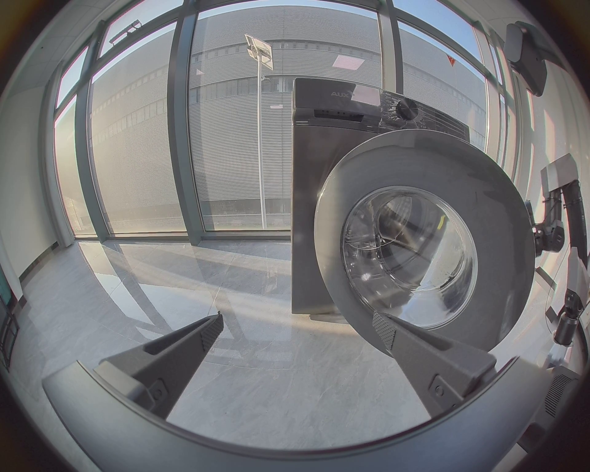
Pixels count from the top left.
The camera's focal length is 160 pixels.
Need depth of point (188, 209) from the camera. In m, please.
approx. 1.060 meters
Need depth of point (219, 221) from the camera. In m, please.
approx. 1.261 meters
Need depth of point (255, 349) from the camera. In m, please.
approx. 0.530 meters
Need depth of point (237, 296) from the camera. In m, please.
approx. 0.771 meters
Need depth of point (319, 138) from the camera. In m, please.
approx. 0.346 meters
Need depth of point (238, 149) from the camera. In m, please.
approx. 1.006 meters
